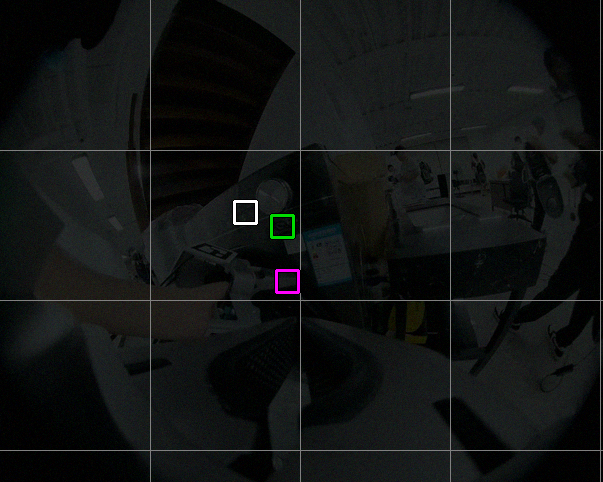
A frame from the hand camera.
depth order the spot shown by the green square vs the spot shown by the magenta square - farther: The spot shown by the green square.
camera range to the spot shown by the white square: 28 cm.
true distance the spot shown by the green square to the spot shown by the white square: 9 cm.
